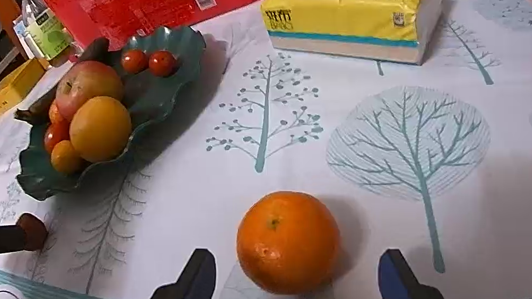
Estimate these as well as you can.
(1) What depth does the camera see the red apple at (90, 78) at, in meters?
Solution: 0.244
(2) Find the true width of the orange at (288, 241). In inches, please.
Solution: 1.7
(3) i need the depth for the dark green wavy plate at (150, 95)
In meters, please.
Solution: 0.287
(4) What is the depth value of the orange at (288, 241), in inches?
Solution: 5.0
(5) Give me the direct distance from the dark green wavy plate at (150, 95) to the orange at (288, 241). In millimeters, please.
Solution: 233
